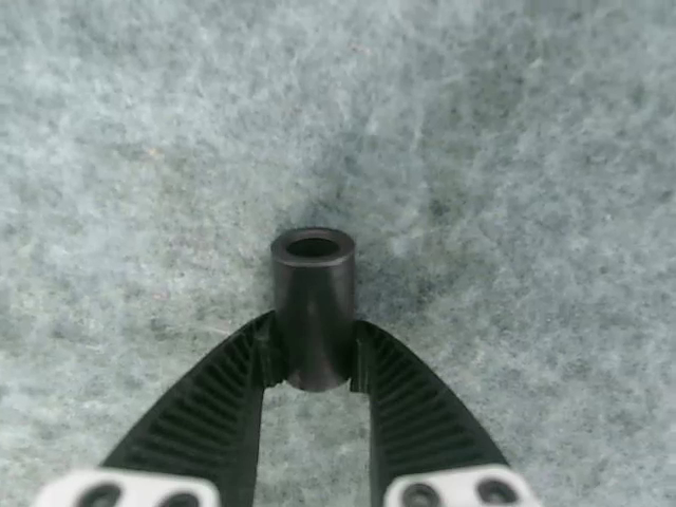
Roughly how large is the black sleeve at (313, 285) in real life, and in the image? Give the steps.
True size: about 3.9 cm
Edge pixels: (313, 227), (313, 391)
Apparent size = 391 - 227 = 164 px
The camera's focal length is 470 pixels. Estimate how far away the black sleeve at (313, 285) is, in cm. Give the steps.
Distance from the camera = focal length * true size / apparent size = 470 * 3.9 / 164 = 11.2 cm
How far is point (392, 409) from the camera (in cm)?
9.3
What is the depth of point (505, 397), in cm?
13.1
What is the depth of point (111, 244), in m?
0.119
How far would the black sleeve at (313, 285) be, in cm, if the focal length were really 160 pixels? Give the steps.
Distance from the camera = focal length * true size / apparent size = 160 * 3.9 / 164 = 3.8 cm
